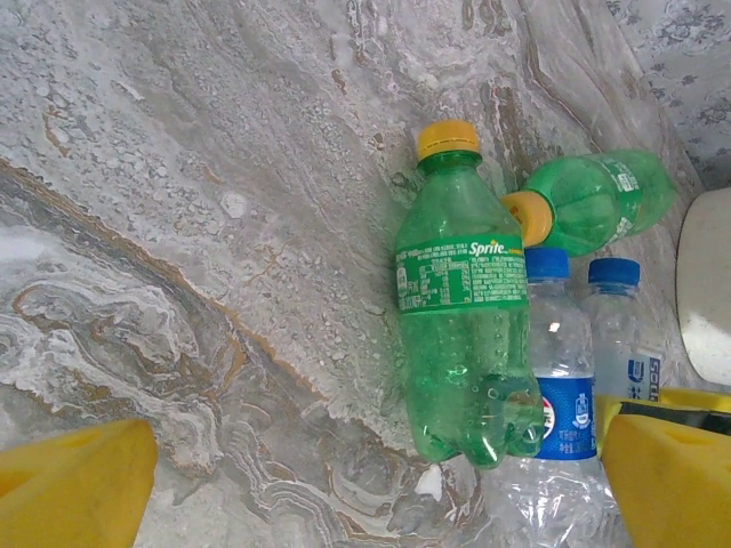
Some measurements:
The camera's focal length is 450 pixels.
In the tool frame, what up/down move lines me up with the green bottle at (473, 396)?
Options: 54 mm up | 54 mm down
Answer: 54 mm down
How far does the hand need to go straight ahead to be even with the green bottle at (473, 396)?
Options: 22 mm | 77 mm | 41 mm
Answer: 77 mm
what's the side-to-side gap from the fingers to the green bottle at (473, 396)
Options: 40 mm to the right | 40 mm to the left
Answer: 40 mm to the right
